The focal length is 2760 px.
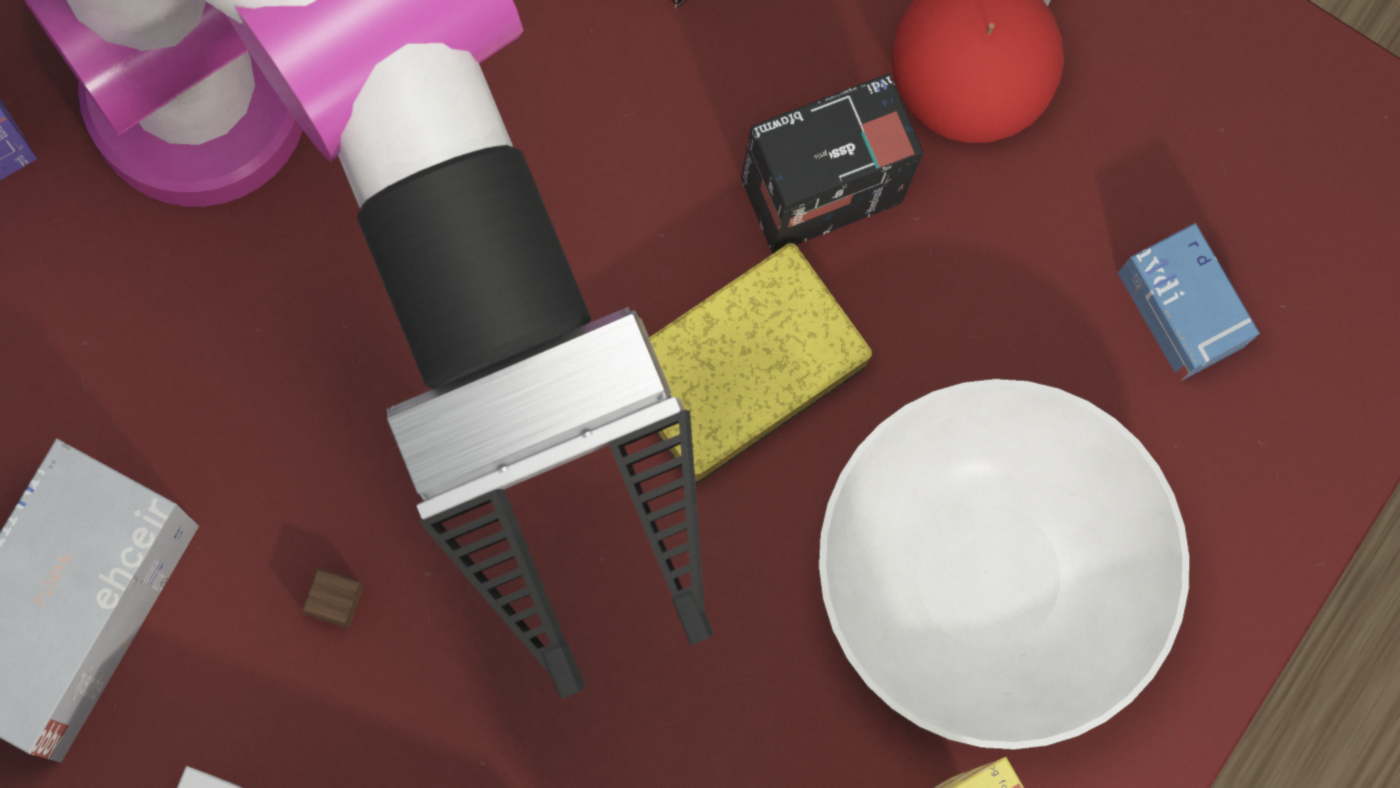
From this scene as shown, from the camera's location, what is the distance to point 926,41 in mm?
1300

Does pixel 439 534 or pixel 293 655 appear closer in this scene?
pixel 439 534

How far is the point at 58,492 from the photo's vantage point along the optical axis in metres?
1.237

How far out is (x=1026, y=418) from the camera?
130.4 cm

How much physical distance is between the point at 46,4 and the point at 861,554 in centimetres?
44.7

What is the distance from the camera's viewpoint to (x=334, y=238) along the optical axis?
4.398 feet

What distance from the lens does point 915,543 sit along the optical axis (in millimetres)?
1318

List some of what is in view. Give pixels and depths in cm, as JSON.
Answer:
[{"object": "box", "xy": [1187, 302], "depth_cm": 131.3}, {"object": "bowl", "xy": [1004, 564], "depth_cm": 131.9}]

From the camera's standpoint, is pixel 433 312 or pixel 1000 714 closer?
pixel 433 312

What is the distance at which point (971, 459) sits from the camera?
1.319 meters

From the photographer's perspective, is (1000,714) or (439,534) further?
(1000,714)

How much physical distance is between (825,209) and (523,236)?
30.4 cm

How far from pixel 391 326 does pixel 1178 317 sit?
1.235ft

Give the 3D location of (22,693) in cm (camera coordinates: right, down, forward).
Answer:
(-29.9, 13.2, 122.0)

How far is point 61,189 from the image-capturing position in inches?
52.76

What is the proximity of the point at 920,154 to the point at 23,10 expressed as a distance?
44.9cm

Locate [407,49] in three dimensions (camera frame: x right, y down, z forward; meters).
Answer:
(-0.108, -0.127, 1.019)

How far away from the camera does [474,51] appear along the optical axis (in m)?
1.041
